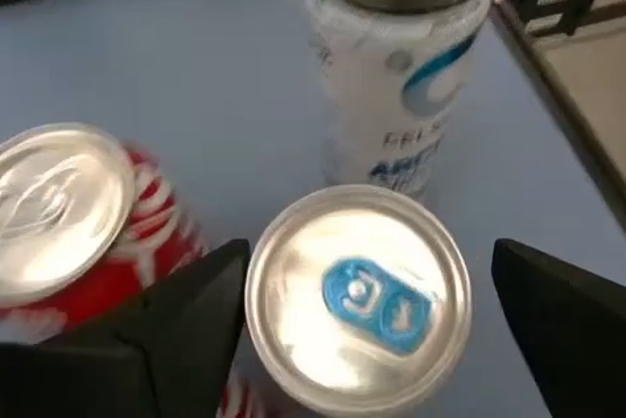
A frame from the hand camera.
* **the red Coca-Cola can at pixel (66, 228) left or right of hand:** left
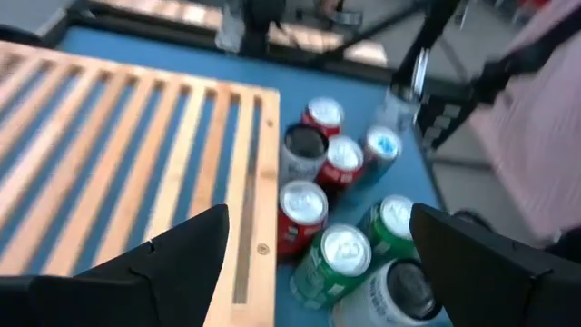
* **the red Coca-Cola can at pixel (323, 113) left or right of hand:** right
